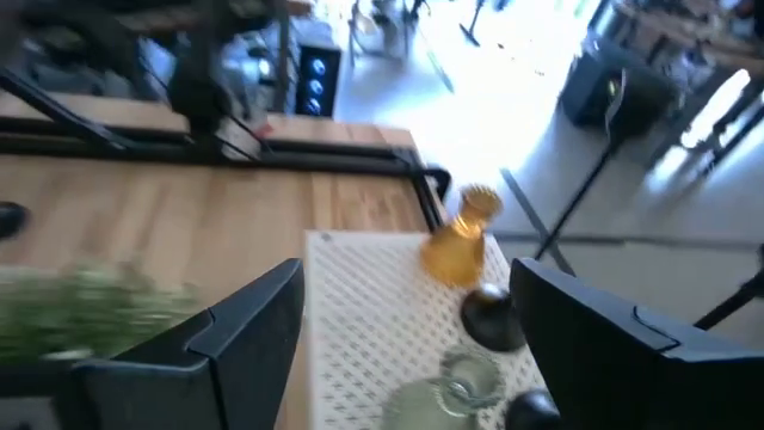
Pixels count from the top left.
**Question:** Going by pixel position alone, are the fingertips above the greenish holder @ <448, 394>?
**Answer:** Yes.

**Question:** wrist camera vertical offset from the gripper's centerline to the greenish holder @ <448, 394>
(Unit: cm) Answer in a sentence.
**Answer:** That's 12.1 centimetres down, gripper frame.

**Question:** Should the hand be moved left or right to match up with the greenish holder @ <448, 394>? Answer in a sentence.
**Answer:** Pretty sure it's right.

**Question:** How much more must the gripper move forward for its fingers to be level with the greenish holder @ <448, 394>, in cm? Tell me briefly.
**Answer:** 7.6 centimetres more.

